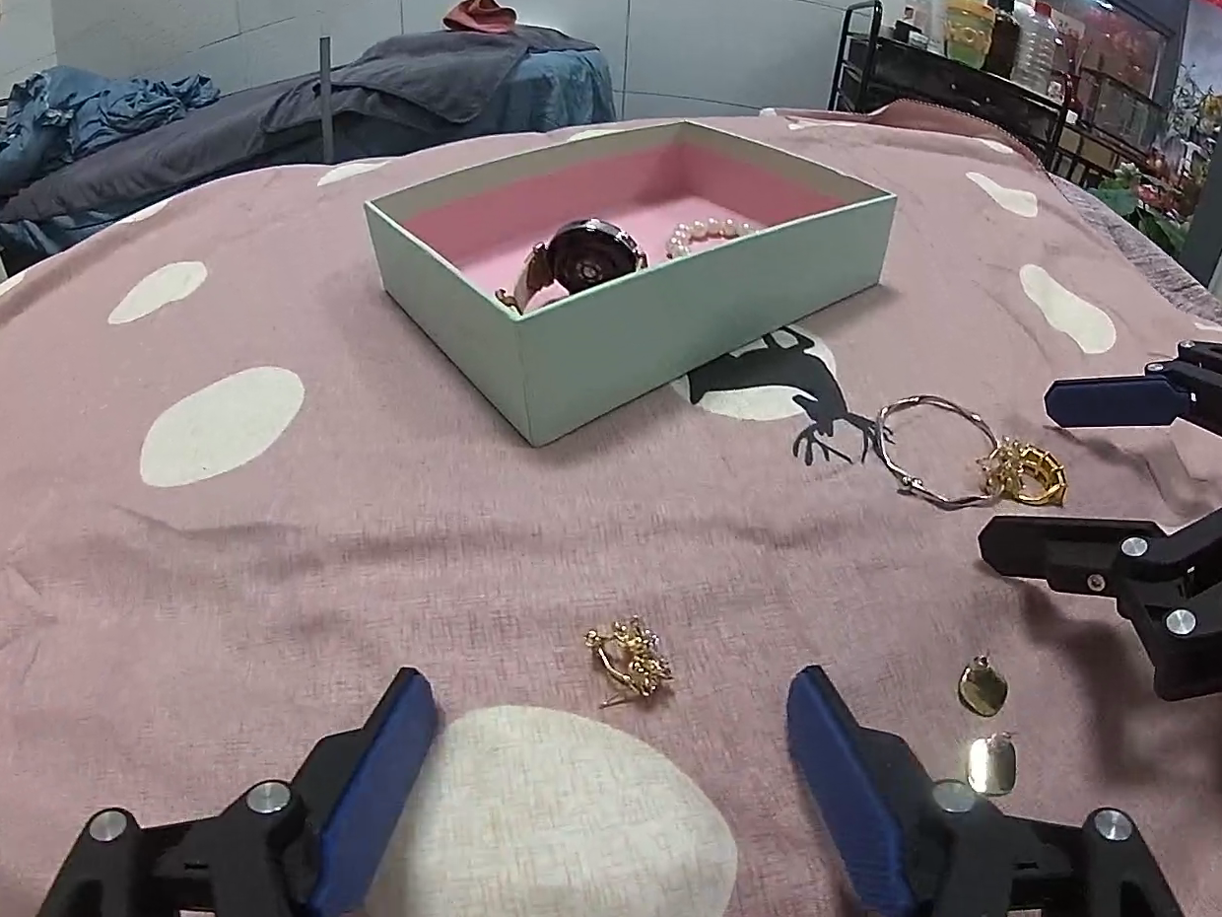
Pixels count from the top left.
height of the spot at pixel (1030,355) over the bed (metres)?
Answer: 0.019
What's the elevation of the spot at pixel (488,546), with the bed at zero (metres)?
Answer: 0.000
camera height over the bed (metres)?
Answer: 0.119
